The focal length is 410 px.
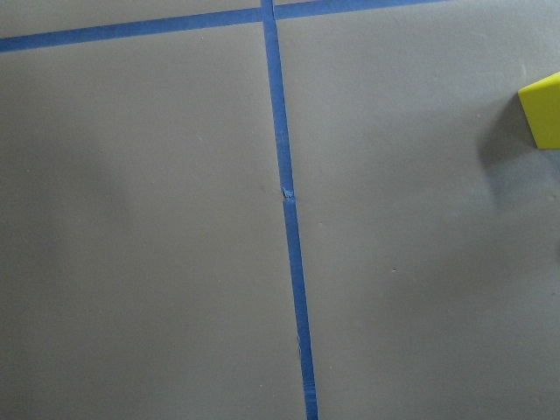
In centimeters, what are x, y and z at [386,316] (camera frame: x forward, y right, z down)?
(33.1, 8.7, 8.5)

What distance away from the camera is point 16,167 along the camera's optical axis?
0.312 m

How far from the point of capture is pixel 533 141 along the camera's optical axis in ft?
1.025

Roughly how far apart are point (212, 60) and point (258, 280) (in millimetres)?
172

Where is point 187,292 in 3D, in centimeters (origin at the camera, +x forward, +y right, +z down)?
(32.6, -7.4, 6.5)

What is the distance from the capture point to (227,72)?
30.4cm

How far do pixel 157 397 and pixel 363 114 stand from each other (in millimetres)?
284

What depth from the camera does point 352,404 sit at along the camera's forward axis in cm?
34.1

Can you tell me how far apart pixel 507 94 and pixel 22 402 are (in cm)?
46.1

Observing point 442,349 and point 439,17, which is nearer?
point 439,17

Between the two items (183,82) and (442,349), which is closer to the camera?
(183,82)

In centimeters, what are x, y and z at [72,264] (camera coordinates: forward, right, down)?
(32.2, -16.5, 4.2)

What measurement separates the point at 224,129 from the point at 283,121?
4.5 centimetres

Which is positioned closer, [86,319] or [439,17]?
[439,17]

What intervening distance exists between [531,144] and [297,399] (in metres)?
0.276

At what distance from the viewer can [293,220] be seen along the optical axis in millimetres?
320

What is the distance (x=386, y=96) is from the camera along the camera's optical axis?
307 millimetres

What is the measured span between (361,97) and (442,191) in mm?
96

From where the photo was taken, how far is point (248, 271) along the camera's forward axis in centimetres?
32.4

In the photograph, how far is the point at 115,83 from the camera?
30.4 centimetres

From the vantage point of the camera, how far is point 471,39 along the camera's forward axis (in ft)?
0.991
